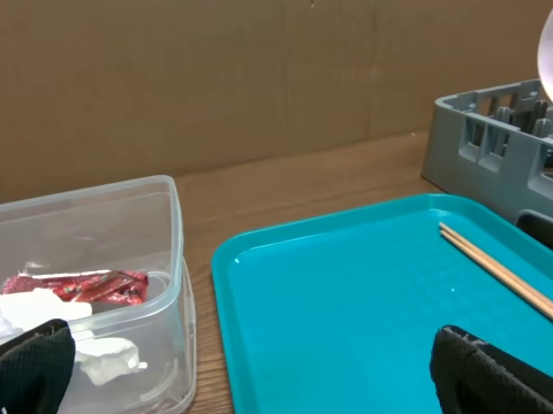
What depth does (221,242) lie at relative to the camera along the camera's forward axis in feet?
1.400

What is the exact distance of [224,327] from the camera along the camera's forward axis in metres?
0.299

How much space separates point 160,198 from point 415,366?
0.251 m

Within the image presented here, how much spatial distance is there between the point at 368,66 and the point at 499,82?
0.842 feet

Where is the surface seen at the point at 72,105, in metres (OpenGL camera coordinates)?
(-0.291, 0.145, -0.513)

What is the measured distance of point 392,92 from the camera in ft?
2.054

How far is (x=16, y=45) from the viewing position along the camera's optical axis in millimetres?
462

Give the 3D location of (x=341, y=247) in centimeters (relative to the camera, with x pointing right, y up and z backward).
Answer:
(6.8, -4.3, -39.9)

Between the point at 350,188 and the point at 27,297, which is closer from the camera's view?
the point at 27,297

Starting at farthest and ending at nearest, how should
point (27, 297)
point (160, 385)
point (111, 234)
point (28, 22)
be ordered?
point (28, 22) → point (111, 234) → point (27, 297) → point (160, 385)

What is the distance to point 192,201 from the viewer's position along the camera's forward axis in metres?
0.516

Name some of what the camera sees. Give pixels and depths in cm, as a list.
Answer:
- tub (115, 231): 35.4 cm

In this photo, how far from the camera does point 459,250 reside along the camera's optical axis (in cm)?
38.2

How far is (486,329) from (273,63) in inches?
17.13

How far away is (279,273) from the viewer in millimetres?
372

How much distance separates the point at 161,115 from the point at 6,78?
20.7cm

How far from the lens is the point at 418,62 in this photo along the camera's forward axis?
24.19 inches

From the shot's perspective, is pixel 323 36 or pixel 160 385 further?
pixel 323 36
